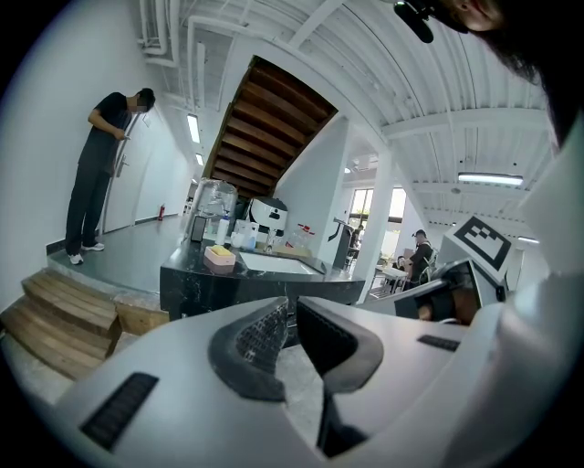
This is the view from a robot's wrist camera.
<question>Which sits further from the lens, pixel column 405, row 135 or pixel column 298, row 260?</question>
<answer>pixel column 405, row 135</answer>
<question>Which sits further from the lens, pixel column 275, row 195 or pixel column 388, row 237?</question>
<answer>pixel column 388, row 237</answer>
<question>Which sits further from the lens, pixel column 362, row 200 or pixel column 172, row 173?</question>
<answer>pixel column 362, row 200</answer>
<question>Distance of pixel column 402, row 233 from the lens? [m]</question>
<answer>5.22</answer>
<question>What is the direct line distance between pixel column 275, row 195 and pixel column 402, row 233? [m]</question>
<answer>5.94</answer>
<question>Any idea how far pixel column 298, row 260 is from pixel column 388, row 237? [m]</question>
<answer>6.81</answer>
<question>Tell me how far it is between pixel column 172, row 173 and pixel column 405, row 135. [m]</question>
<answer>4.98</answer>
